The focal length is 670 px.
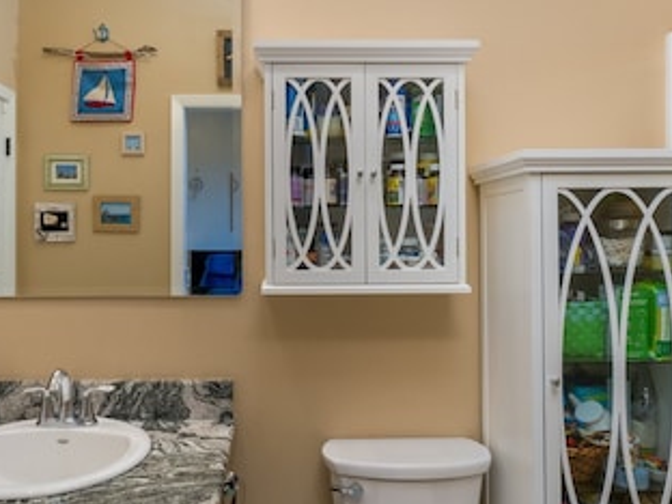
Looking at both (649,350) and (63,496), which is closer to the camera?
(63,496)

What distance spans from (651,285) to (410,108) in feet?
2.23

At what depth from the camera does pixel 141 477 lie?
126 cm

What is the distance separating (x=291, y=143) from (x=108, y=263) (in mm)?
576

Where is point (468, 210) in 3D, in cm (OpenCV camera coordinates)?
(34, -11, 185)

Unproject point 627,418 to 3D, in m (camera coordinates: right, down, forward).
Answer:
(0.65, 0.38, 1.63)

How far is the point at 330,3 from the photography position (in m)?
1.80

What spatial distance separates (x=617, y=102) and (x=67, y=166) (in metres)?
1.48

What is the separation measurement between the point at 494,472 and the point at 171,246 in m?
1.02

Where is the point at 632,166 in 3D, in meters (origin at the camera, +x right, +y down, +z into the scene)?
(0.65, -0.19, 1.59)

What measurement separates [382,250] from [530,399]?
0.47m

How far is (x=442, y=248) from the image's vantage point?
1.66 metres

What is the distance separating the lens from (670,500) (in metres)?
1.63

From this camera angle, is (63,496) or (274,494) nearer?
(63,496)

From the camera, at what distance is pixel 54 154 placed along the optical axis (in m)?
1.66

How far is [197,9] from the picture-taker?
5.63 feet

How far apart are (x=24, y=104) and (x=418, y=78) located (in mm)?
1008

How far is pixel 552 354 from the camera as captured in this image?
158cm

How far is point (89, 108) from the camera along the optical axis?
167 centimetres

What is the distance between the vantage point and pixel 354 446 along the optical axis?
1.73m
